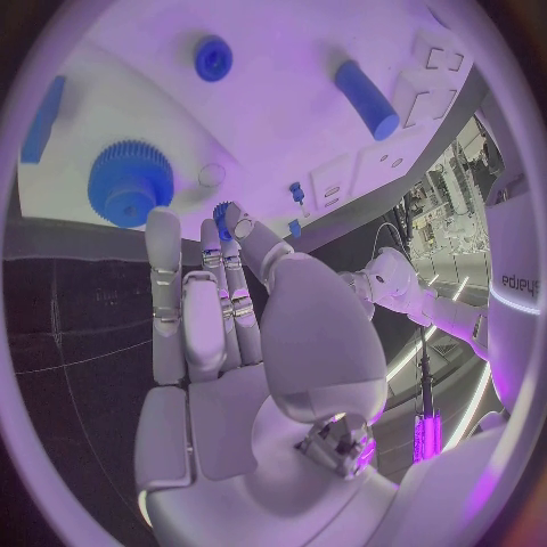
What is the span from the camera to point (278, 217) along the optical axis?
0.235m

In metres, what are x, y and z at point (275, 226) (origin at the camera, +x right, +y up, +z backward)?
(0.013, 0.066, -0.263)

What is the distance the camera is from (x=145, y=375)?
0.448m

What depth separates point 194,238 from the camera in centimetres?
18.9

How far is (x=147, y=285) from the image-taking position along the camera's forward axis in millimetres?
546

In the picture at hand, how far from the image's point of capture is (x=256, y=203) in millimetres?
176

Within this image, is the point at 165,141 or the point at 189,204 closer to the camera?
the point at 165,141

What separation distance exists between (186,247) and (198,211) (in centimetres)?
7.6

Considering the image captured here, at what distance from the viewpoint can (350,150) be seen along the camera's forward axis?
135 millimetres

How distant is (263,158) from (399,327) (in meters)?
1.556

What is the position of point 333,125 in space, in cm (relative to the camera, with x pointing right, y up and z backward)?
(5.4, 9.8, -9.8)

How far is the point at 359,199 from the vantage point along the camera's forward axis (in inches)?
11.14

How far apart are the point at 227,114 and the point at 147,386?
0.736 m

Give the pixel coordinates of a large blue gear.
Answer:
(128,184)

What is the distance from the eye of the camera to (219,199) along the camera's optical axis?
5.62 inches

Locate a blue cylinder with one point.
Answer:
(367, 99)

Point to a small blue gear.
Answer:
(222,215)

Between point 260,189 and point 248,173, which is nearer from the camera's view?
point 248,173

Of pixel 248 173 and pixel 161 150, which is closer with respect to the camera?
pixel 161 150

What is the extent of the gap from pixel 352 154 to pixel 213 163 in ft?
0.496
